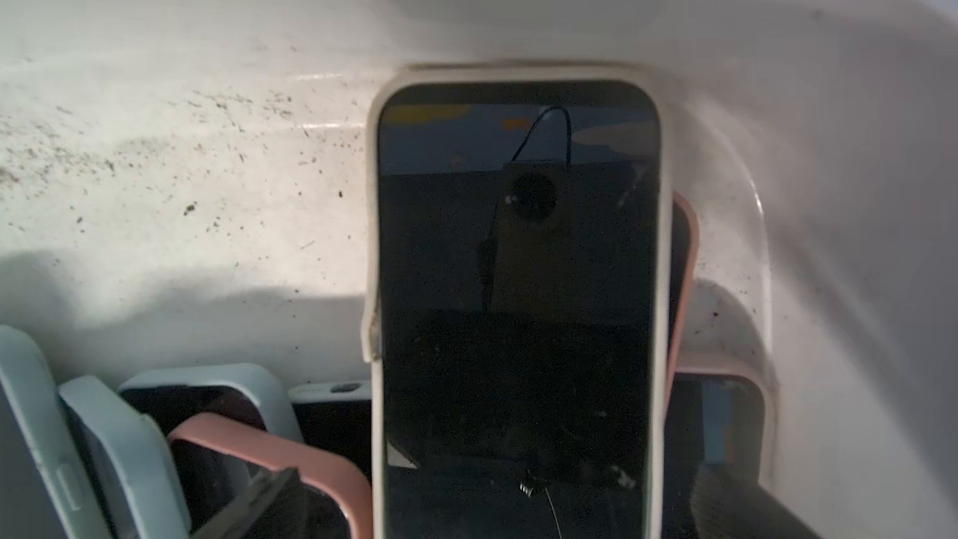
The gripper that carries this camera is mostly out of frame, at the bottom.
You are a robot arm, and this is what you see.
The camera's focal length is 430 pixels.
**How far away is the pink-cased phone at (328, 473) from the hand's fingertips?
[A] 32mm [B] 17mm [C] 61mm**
[C]

